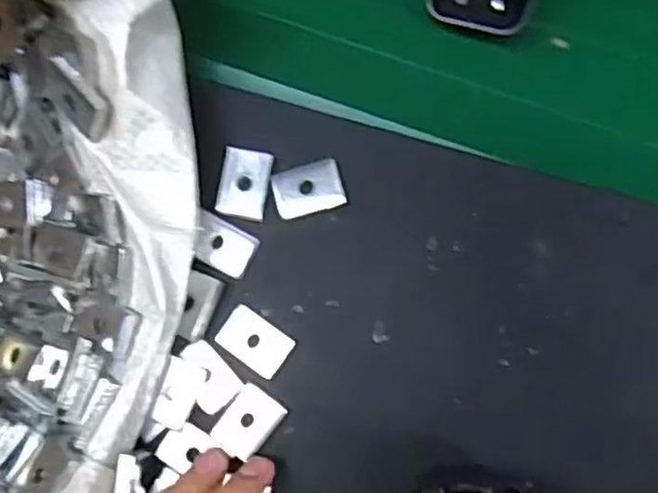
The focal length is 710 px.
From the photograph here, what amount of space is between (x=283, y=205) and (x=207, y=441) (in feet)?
0.34

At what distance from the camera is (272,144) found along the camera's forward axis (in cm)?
30.5

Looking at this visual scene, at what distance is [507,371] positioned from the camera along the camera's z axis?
0.927ft

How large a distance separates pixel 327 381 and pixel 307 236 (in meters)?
0.06

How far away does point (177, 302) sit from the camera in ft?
0.91

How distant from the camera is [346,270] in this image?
297 mm

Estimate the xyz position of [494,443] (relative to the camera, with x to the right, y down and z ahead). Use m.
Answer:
(0.067, 0.080, 0.279)

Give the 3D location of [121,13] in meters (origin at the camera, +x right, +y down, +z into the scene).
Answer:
(-0.075, -0.083, 0.264)

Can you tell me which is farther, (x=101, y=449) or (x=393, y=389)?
(x=393, y=389)

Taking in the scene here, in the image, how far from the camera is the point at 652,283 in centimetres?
28.2

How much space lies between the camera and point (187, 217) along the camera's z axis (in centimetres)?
28.3

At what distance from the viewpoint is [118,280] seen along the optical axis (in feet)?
0.92

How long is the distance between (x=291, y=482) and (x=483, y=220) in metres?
0.13

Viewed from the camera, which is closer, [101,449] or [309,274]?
[101,449]

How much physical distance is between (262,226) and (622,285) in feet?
0.49

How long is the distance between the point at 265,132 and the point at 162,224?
0.205 feet

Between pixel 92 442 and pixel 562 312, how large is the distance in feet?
0.63

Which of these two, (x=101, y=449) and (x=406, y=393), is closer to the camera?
(x=101, y=449)

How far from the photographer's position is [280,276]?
298 millimetres

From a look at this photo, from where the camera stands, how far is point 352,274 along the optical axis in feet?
0.97

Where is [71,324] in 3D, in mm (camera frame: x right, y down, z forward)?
(-104, 32, 283)
